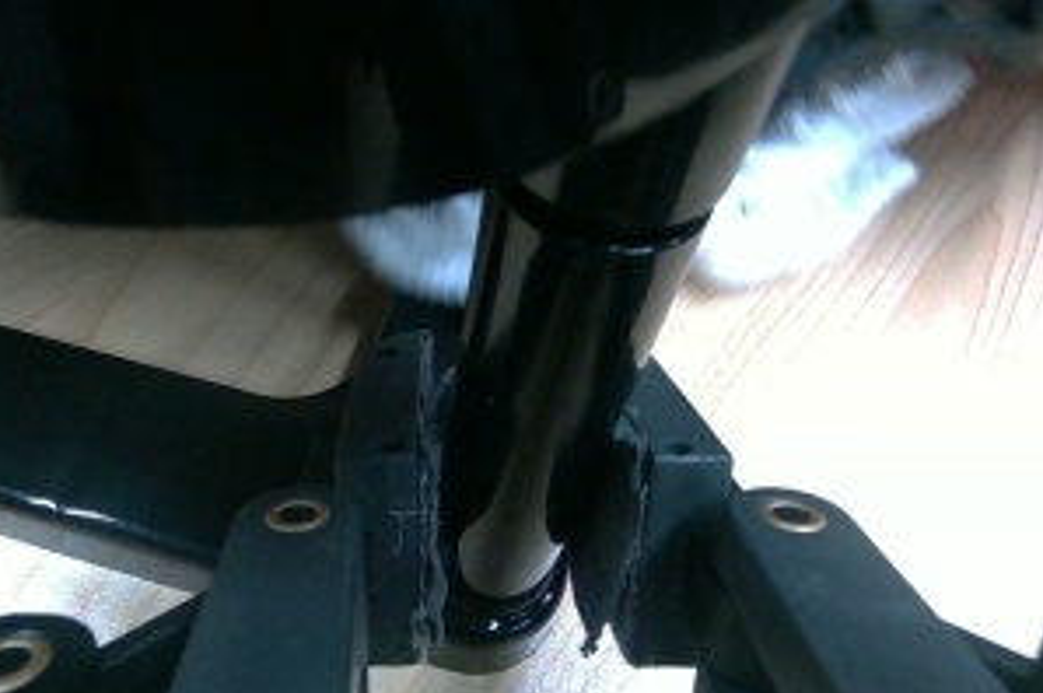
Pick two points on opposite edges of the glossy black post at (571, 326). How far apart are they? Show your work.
Real size ≈ 1.8 cm
Endpoints: (477, 286), (644, 358)
Size in the image = √((644 − 477)² + (358 − 286)²) = 182 px
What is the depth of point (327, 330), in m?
0.142
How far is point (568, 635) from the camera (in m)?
0.113
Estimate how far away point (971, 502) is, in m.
0.133
